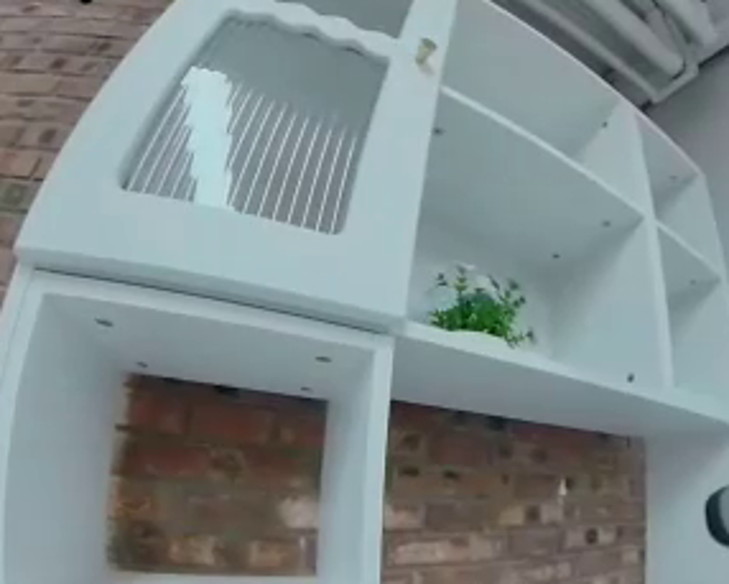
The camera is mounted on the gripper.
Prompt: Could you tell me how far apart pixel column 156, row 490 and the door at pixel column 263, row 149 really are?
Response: Roughly 0.44 m in a straight line.

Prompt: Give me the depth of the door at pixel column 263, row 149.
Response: Roughly 0.36 m from the viewpoint.

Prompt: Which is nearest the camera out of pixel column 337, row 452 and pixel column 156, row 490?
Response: The closer one is pixel column 337, row 452.

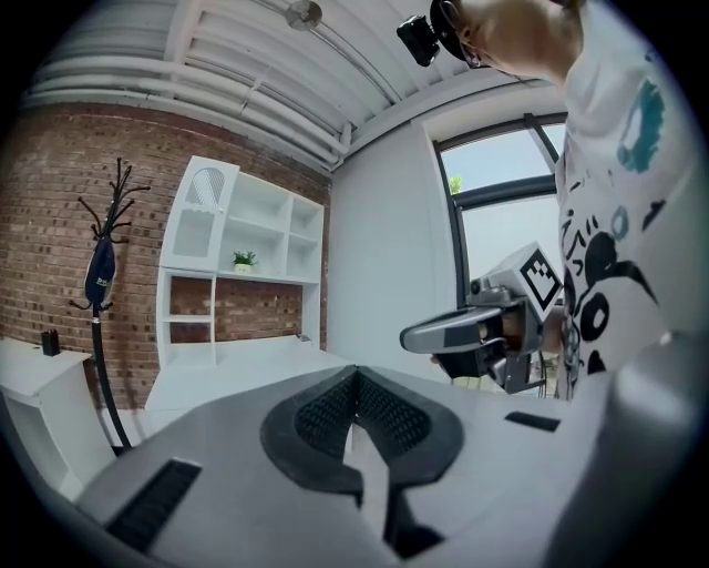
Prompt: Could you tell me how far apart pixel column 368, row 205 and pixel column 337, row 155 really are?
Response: Roughly 0.69 m in a straight line.

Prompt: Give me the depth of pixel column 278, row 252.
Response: Roughly 1.11 m from the viewpoint.

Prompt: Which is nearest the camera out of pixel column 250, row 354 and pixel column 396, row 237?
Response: The closer one is pixel column 250, row 354.

